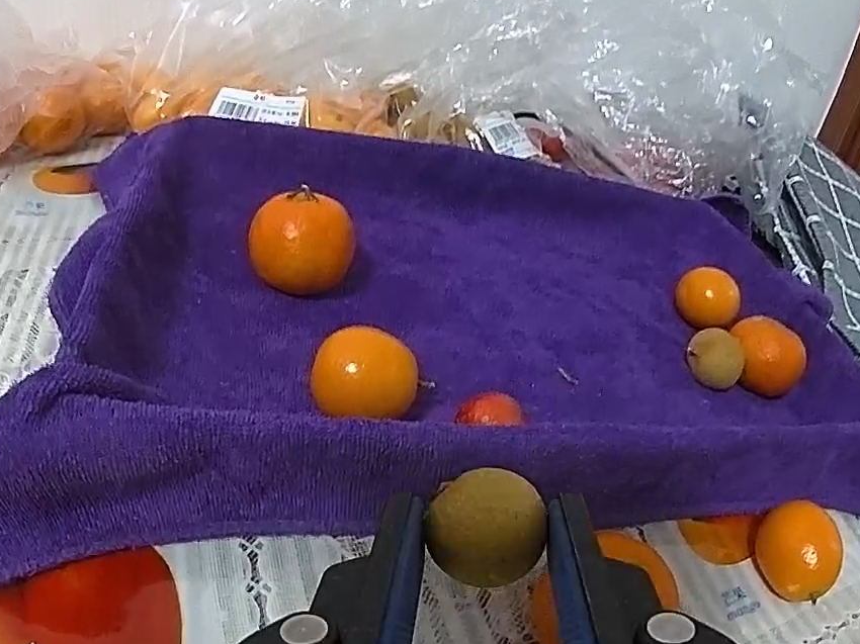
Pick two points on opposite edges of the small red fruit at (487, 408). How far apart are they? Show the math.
True size ≈ 2.0 cm
Edges: (458, 408), (521, 408)
Size in the image = 521 − 458 = 63 px
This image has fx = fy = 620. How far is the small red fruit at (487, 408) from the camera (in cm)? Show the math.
Depth = focal length × true size / size in the image = 620 × 2.0 / 63 = 19.7 cm
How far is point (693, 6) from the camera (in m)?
0.33
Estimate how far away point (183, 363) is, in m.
0.19
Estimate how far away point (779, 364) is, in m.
0.27
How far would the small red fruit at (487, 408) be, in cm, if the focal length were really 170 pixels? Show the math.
Depth = focal length × true size / size in the image = 170 × 2.0 / 63 = 5.4 cm
